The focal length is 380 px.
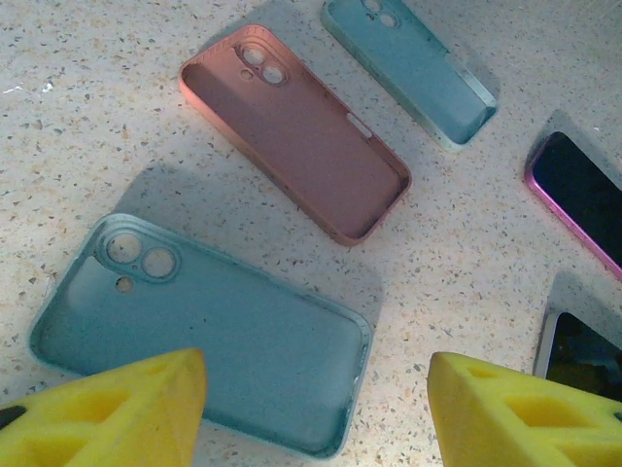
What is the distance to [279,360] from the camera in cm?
19.1

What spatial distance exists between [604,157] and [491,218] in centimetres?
16.7

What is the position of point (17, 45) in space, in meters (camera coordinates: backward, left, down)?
(-0.203, 0.159, -0.102)

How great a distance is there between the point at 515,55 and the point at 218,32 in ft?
0.91

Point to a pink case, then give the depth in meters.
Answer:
(293,131), 0.240 meters

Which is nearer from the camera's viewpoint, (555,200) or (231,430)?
(231,430)

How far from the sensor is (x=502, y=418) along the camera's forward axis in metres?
0.06

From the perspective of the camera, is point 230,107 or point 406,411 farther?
point 230,107

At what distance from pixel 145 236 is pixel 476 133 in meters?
0.24

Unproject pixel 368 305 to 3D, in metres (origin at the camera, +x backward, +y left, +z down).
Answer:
(-0.218, -0.033, 0.042)

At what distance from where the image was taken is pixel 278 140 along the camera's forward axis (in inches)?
9.24

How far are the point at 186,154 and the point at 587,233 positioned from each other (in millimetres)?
294

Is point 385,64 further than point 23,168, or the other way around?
point 385,64

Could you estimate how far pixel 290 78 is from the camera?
253mm

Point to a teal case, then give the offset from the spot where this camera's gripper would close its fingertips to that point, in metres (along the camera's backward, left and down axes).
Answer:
(205, 341), offset (-0.090, 0.052, 0.018)

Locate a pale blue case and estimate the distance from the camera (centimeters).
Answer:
[413, 68], 29.6 centimeters

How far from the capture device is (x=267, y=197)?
221mm

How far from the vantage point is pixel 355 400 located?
7.59 inches

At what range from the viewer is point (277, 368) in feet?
0.62

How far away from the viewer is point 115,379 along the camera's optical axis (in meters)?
0.07
